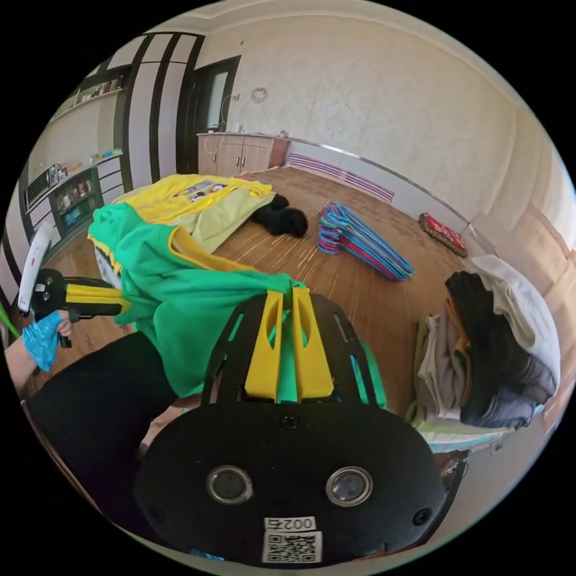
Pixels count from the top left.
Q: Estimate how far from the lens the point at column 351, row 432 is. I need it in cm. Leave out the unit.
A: 4.0
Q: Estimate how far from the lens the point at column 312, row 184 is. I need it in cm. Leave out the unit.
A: 125.0
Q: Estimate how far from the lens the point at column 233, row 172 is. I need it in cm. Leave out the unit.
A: 166.9
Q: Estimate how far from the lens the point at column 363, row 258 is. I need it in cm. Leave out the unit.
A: 55.4
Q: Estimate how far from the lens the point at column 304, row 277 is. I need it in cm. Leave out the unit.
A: 42.7
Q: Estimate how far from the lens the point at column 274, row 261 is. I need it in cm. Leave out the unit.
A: 44.3
